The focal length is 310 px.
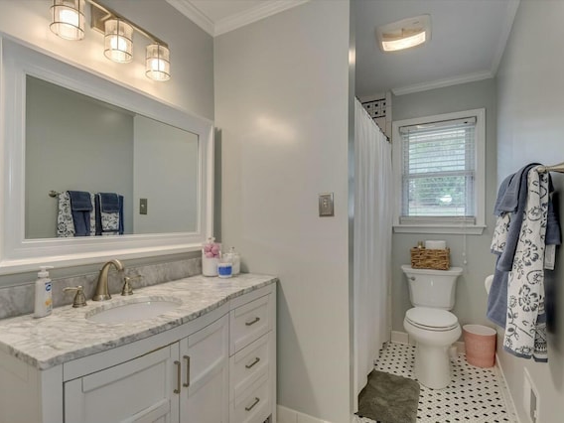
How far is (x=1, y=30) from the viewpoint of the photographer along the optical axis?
1.07 m

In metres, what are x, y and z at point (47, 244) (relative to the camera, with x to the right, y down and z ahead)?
(-0.93, 0.13, 1.19)

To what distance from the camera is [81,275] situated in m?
1.29

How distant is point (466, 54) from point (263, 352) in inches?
104

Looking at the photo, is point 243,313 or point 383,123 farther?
point 383,123

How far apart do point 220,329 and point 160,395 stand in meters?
0.37

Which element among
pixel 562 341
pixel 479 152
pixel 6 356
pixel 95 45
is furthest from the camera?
pixel 479 152

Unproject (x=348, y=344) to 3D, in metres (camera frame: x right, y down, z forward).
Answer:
(0.35, 0.71, 1.68)

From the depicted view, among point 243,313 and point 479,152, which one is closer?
point 243,313

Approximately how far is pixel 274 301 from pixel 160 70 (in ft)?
4.66

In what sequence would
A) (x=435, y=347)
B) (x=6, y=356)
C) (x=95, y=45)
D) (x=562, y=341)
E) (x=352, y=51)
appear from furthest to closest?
(x=435, y=347), (x=352, y=51), (x=95, y=45), (x=562, y=341), (x=6, y=356)

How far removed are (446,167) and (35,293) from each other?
315 cm

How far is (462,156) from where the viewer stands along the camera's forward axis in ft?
9.55

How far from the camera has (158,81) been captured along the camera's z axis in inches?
66.2

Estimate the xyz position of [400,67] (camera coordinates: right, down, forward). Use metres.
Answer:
(1.00, -1.22, 2.66)

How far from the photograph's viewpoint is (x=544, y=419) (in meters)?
1.34

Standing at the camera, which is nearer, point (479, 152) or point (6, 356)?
point (6, 356)

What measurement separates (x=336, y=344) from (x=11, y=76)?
187cm

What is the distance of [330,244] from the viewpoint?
1.73 meters

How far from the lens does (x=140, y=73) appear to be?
1.59 m

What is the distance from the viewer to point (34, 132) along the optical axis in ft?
3.82

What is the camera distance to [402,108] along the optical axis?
10.2 ft

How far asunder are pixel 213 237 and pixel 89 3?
52.8 inches
